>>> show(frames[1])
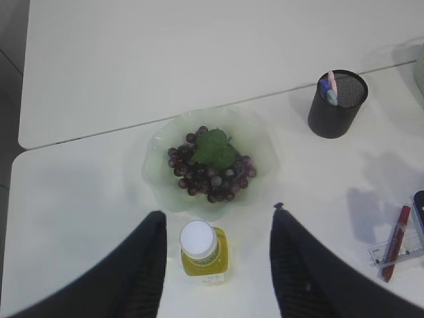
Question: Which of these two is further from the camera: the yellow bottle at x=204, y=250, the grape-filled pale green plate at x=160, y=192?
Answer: the grape-filled pale green plate

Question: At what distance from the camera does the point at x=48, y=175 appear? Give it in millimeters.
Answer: 642 mm

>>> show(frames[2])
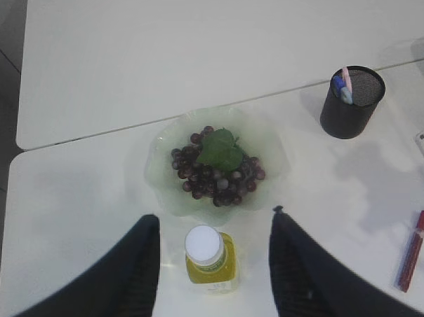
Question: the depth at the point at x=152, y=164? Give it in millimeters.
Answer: 607 mm

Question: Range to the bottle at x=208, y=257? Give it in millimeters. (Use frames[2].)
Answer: 358 mm

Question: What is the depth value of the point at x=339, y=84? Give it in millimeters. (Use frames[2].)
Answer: 552 mm

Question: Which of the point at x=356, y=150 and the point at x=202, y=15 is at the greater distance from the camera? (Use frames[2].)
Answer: the point at x=202, y=15

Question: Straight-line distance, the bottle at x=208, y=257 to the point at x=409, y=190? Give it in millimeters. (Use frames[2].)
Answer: 396 mm

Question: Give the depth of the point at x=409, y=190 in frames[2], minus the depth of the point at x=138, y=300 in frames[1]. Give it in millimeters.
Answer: 493 mm

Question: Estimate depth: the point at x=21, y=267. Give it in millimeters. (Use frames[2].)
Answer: 583 mm

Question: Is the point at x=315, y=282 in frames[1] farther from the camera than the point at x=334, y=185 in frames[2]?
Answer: no

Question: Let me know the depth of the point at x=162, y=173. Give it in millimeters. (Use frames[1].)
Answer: 586 mm

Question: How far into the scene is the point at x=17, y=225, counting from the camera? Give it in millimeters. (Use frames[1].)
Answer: 598 mm

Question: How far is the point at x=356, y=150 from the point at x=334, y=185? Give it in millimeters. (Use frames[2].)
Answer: 82 mm

